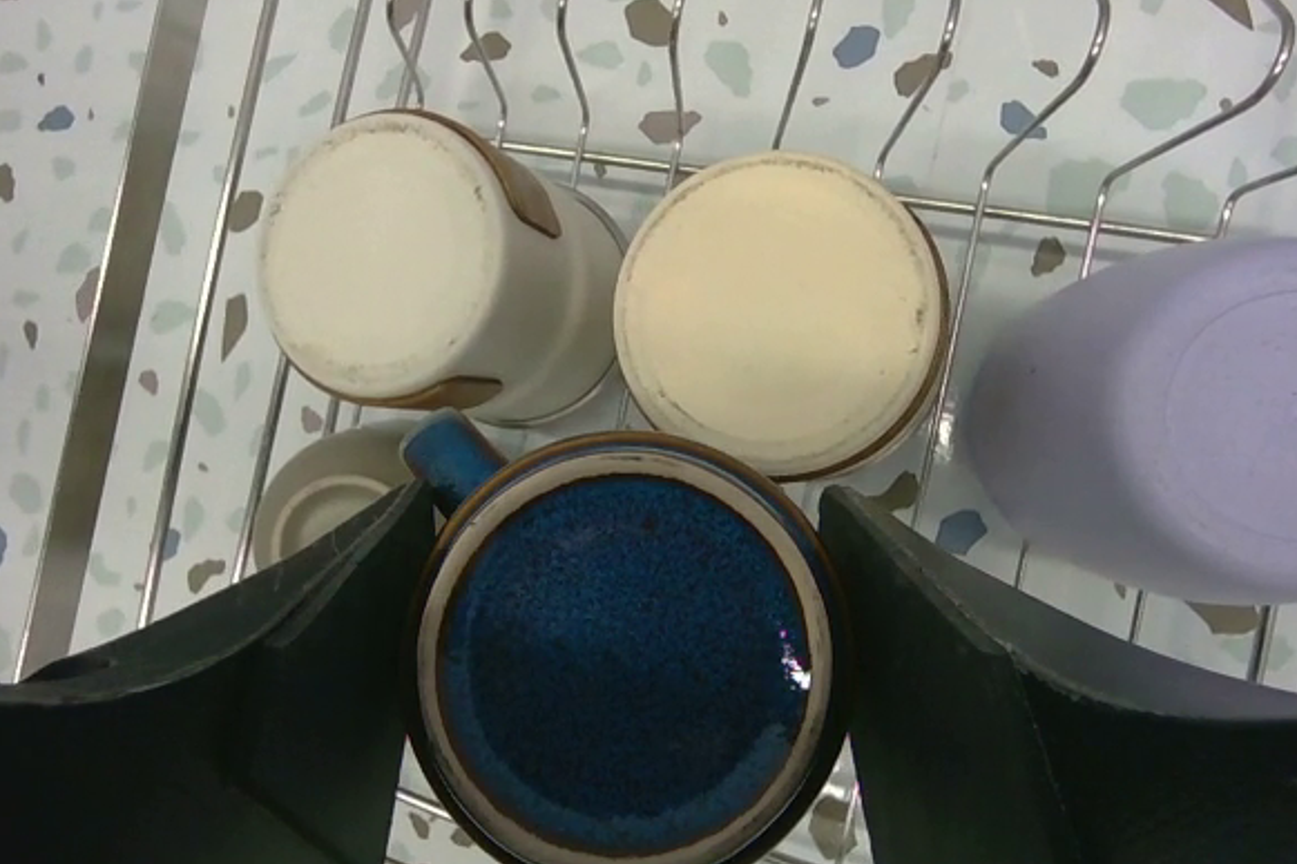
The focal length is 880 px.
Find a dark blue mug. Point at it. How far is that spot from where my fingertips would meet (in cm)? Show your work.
Where the fingertips would meet: pixel (627, 508), depth ~ 14.9 cm
Dark blue mug: pixel (619, 668), depth ~ 11.0 cm
Ahead = object depth - fingertip depth = 11.0 - 14.9 = -3.9 cm
Right of the fingertips ~ -0.1 cm
Down from the fingertips ~ 1.6 cm
Straight-line distance = sqrt(ahead**2 + right**2 + down**2) = sqrt((-3.9)**2 + (-0.1)**2 + 1.6**2) = 4.2 cm
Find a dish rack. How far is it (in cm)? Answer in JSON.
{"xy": [128, 300], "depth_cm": 22.7}
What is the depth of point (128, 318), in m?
0.228
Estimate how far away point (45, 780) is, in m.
0.053
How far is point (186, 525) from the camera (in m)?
0.341
